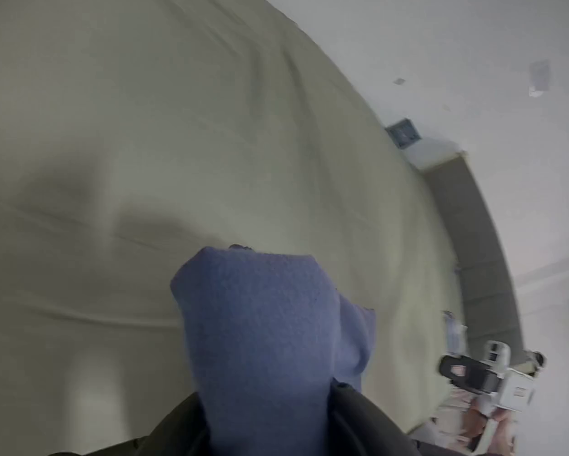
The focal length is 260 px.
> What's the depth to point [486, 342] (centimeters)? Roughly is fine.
Approx. 85 centimeters
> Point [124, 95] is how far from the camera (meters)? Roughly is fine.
Approx. 0.18 meters
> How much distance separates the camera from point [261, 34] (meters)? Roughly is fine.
Approx. 0.44 meters
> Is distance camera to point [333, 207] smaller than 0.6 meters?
Yes
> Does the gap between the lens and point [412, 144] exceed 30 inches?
Yes
